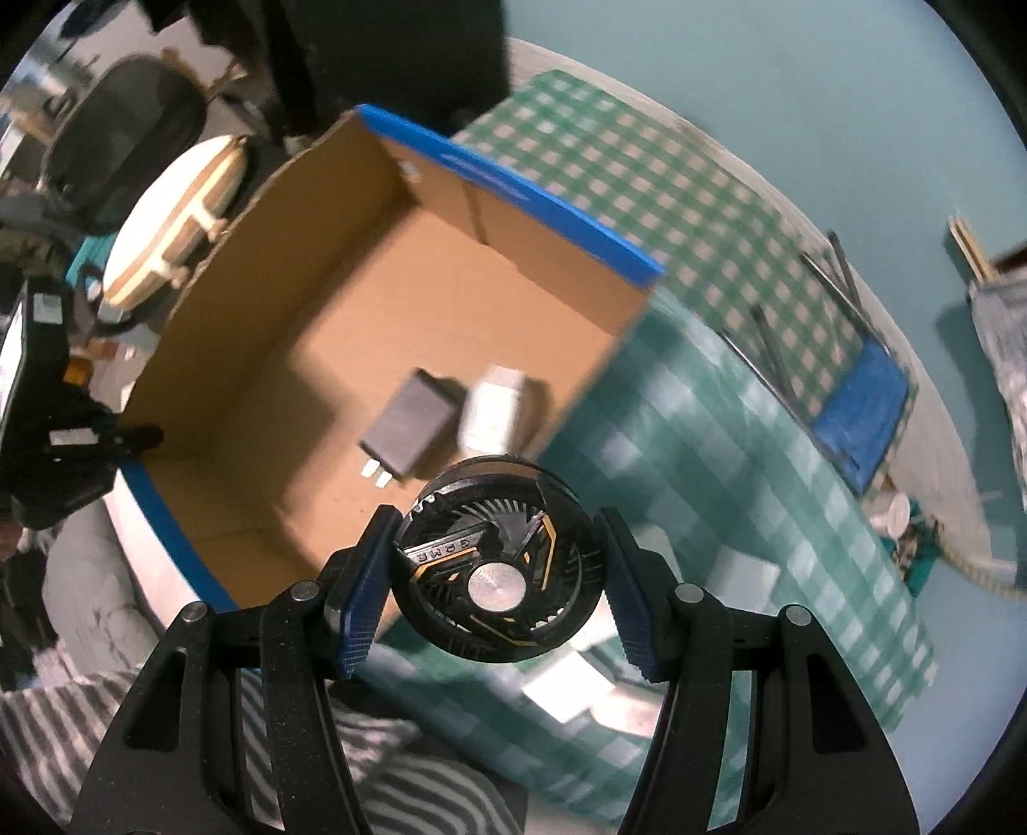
Q1. Say which is nearer to the lens: the charger at [497, 404] or the cardboard box at [320, 334].
A1. the charger

Q2. ok so the round black fan at [497, 559] and the adapter at [411, 423], which one is further away from the camera in this shot
A2. the adapter

Q3. the adapter at [411, 423] how wide
In centimeters, please.
A3. 3.8 cm

Q4. Find the distance between the green checked tablecloth at [706, 399] and the camera. In centimeters, please.
A4. 26.1 cm

Q5. How far is the cardboard box at [320, 334] away from the adapter at [411, 423] in centimeters?
A5. 12.3 cm

